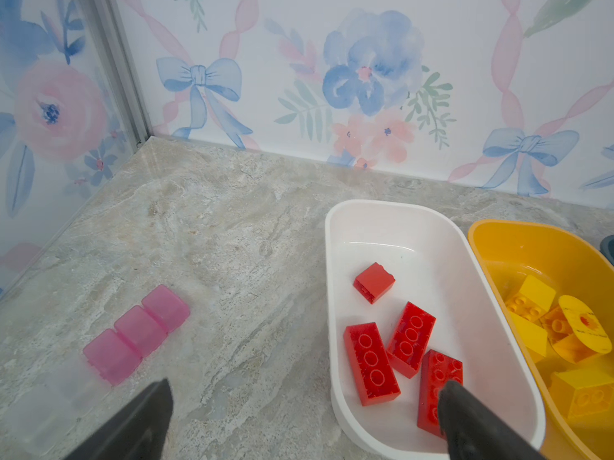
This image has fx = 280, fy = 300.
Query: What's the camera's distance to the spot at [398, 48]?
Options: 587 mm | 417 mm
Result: 417 mm
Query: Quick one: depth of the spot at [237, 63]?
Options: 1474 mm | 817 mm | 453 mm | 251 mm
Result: 453 mm
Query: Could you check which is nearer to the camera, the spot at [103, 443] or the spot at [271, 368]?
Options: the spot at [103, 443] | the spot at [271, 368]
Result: the spot at [103, 443]
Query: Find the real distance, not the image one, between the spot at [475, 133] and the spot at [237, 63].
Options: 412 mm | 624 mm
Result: 412 mm
